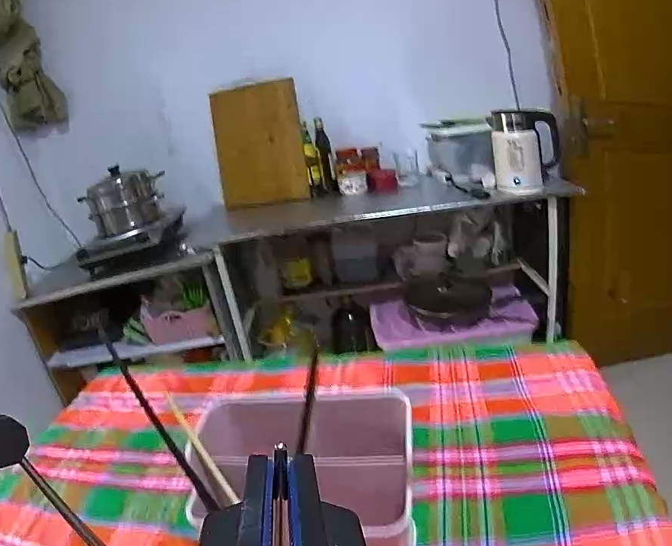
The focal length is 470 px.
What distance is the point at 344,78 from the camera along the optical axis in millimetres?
1601

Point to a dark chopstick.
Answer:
(310,397)

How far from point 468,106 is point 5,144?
167.3 centimetres

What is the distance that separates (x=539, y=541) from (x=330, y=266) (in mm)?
1428

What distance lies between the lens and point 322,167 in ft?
5.423

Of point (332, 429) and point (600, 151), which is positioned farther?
point (600, 151)

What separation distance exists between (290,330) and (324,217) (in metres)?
0.541

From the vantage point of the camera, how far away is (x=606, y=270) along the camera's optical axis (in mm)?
1472

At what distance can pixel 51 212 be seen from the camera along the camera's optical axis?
62.37 inches

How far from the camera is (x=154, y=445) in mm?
496

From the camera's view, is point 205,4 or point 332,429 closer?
point 332,429

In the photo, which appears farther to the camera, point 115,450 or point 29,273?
point 29,273

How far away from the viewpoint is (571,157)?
1344 millimetres

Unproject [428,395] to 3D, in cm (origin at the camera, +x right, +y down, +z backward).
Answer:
(11.2, 14.2, -53.9)

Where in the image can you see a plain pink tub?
(316, 451)

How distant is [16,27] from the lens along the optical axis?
133.8cm

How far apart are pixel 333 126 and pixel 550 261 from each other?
2.878 ft

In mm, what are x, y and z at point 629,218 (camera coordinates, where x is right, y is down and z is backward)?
(1029, -233, -1407)

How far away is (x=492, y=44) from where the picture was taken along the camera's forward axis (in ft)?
5.073
